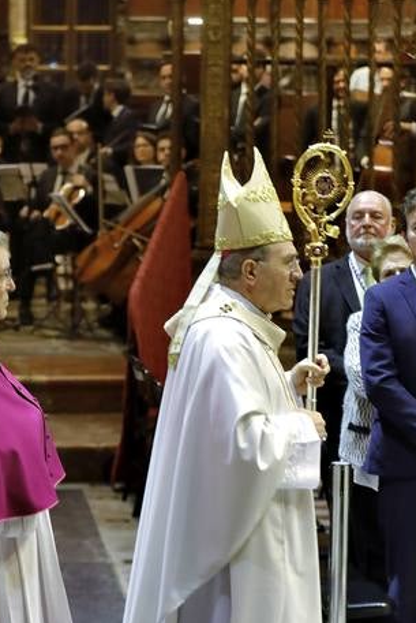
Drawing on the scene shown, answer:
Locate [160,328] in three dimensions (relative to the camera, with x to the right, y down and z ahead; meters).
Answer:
(-0.23, 0.08, 18.14)

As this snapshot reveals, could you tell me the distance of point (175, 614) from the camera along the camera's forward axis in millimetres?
10516

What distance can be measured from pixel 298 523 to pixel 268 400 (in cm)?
36

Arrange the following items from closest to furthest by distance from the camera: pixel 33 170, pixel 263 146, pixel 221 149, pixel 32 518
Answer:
pixel 32 518 → pixel 221 149 → pixel 263 146 → pixel 33 170

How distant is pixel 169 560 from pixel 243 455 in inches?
14.8

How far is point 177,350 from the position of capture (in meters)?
10.7

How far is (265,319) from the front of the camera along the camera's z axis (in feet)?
35.3

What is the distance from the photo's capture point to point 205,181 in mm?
17452

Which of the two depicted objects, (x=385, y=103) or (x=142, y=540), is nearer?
(x=142, y=540)

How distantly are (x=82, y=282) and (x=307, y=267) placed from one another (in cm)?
641

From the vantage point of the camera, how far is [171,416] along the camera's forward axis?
10.7 m

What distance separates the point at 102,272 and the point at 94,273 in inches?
3.5

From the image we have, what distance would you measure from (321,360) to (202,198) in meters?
6.59

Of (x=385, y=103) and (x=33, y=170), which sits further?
(x=33, y=170)

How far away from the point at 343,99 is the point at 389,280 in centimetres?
472

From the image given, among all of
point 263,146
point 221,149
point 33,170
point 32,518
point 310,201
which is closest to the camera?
point 32,518

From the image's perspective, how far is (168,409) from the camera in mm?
10749

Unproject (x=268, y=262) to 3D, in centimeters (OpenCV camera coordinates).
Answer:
(17, -14, 1063)

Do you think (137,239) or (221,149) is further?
(137,239)

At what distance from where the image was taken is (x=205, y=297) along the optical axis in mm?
10807

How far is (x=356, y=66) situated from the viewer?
2544cm

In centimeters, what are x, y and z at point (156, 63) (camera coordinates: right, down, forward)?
(-53, -251, 3867)

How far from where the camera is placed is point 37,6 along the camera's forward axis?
39131mm
